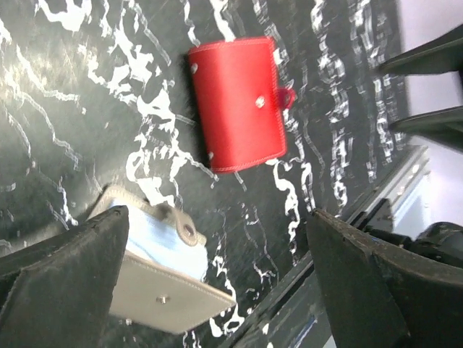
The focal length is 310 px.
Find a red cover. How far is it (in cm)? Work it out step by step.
Pixel: (243, 101)
Opposite edges: (234, 41), (259, 163)
Apparent size = sqrt((259 - 234)^2 + (163 - 41)^2) = 125 px
True size: about 10.2 cm
Depth = focal length * true size / apparent size = 310 * 10.2 / 125 = 25.3 cm
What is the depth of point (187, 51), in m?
0.26
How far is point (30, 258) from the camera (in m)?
0.09
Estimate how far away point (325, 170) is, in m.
0.41
